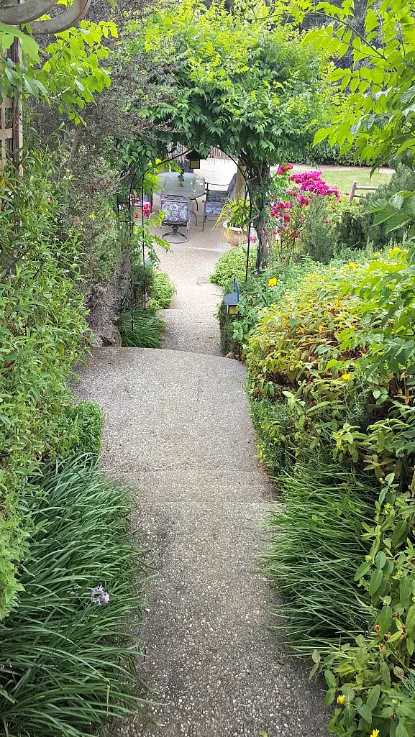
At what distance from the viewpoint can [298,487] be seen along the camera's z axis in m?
2.57

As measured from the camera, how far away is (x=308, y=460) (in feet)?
9.03

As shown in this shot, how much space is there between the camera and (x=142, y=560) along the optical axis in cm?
237

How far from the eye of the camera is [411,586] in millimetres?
1611

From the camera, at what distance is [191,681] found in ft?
6.31

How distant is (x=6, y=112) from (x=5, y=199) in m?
0.44

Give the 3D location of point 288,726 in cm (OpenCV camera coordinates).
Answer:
(23, 103, 180)

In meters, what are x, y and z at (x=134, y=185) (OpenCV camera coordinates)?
(-0.74, -1.88, 6.11)

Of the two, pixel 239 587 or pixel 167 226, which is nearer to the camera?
pixel 239 587

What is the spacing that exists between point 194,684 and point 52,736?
1.48ft

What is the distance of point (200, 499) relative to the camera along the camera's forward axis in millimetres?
2828

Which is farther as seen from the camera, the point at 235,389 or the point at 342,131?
the point at 235,389

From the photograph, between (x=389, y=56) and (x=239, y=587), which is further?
(x=239, y=587)

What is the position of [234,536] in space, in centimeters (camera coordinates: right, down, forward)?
(11, 70, 257)

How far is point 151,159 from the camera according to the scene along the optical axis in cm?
556

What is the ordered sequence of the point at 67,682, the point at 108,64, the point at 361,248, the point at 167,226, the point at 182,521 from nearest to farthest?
1. the point at 67,682
2. the point at 182,521
3. the point at 108,64
4. the point at 361,248
5. the point at 167,226

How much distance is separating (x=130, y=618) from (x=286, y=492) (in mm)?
895

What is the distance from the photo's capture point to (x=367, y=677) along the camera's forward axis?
1.69 metres

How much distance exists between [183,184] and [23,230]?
373 inches

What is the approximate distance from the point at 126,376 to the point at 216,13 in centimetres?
346

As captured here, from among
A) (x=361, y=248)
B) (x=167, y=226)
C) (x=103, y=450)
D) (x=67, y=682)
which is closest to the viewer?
(x=67, y=682)

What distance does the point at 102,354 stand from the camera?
492 centimetres

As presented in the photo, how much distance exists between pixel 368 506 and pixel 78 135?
3287 millimetres
